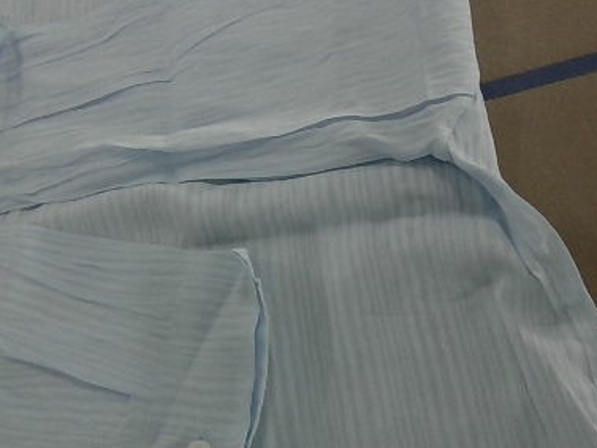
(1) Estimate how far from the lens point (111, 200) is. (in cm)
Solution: 36.9 cm.
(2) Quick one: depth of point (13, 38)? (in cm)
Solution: 44.0 cm.
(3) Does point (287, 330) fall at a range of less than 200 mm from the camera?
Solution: No.
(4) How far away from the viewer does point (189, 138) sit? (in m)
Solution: 0.371 m.
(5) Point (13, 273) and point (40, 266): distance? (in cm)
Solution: 1.4 cm.
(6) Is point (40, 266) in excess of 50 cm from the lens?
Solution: No.
